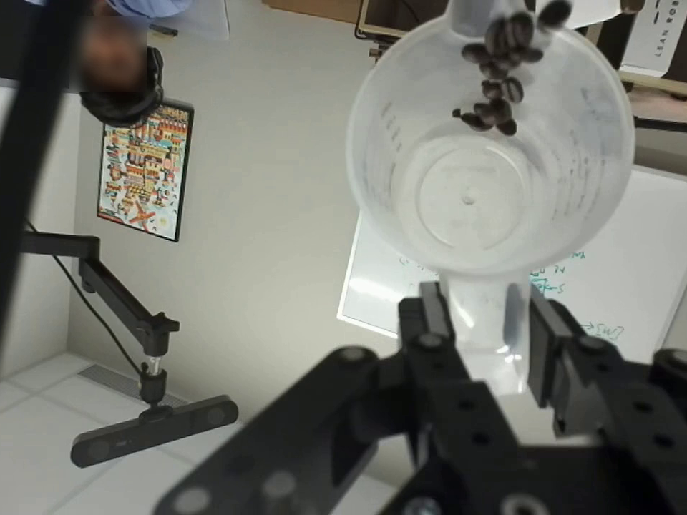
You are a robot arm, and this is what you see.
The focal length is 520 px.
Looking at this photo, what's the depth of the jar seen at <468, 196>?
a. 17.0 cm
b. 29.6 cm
a

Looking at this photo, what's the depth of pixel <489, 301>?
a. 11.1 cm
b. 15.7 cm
b

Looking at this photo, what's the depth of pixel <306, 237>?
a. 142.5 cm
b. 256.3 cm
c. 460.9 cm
b

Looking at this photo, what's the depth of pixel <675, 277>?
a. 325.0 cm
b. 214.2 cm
b

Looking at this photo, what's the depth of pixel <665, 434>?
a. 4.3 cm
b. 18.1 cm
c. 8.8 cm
c

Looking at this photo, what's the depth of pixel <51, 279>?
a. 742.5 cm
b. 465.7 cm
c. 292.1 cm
c

